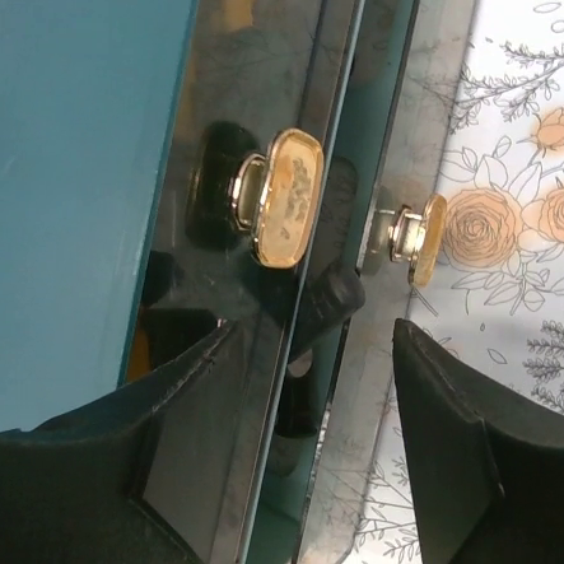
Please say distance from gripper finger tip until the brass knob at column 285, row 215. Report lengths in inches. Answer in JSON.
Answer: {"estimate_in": 1.4}
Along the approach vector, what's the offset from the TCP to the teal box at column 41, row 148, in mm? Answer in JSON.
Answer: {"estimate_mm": 33}
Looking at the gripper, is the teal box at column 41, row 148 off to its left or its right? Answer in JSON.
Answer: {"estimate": "left"}
